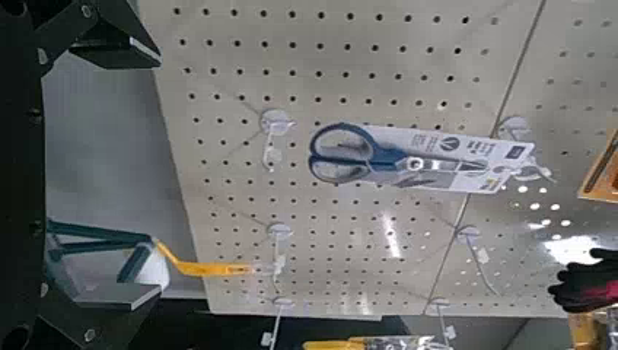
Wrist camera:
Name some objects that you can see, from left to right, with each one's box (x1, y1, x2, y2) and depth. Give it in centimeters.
1. yellow handled tool: [156, 241, 254, 277], 40.9 cm
2. metal pegboard hook: [261, 109, 296, 172], 37.5 cm
3. metal pegboard hook: [267, 223, 293, 295], 46.9 cm
4. metal pegboard hook: [455, 225, 500, 296], 47.1 cm
5. black glove: [548, 248, 618, 314], 38.5 cm

